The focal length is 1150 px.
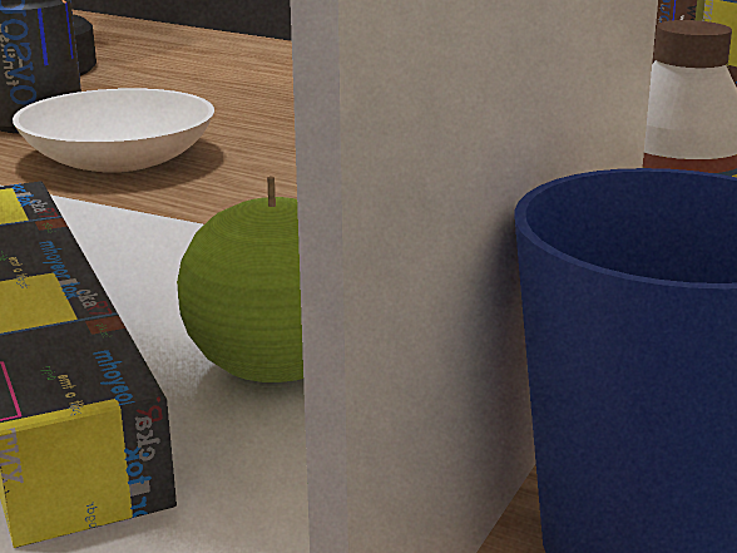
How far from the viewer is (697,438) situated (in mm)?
278

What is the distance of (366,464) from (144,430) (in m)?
0.100

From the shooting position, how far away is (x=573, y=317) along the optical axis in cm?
27.7

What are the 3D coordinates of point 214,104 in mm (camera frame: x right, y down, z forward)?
(-104, -116, 785)

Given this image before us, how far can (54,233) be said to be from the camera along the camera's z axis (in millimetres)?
440

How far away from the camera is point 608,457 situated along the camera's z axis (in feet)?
0.949

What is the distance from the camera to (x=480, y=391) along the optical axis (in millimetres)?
311

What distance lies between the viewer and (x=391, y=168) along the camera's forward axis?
234mm

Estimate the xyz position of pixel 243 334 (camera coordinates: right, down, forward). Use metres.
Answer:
(-0.041, 0.019, 0.378)

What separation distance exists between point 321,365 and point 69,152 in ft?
1.399

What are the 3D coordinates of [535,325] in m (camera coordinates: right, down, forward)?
(0.043, 0.013, 0.294)

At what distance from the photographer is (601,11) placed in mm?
351

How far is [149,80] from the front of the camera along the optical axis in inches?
33.21

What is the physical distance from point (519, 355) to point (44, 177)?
389 mm

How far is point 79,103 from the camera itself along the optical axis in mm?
705

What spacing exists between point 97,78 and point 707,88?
525 millimetres
